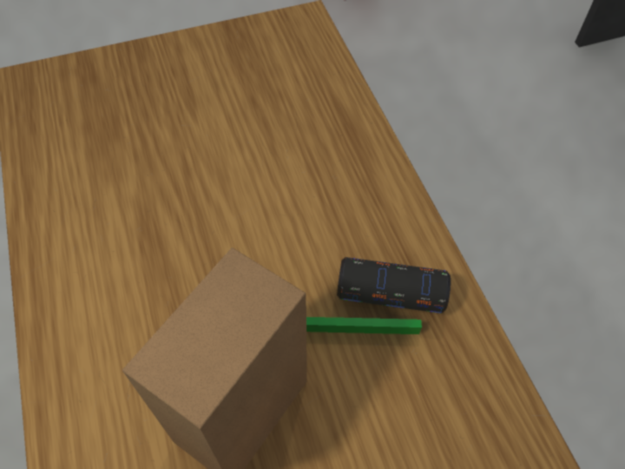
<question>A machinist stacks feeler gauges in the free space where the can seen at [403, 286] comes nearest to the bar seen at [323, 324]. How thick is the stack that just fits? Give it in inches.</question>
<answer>About 0.5 in</answer>
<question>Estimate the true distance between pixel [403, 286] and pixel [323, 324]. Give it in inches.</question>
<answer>About 4.2 in</answer>
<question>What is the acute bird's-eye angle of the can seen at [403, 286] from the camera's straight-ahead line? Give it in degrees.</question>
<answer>About 82°</answer>
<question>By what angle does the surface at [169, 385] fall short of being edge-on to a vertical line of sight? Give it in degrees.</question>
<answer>About 90°</answer>
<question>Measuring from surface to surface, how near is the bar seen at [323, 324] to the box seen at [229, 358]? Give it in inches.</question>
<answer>About 1.3 in</answer>
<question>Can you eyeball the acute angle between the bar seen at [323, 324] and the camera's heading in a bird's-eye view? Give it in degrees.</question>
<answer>About 89°</answer>
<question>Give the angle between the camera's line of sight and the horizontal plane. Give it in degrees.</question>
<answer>About 57°</answer>
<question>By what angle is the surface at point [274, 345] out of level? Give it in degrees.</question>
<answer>About 90°</answer>
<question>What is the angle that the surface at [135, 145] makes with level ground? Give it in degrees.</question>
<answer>About 0°</answer>
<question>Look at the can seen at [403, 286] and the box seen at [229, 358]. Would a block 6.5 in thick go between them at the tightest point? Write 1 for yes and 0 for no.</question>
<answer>0</answer>
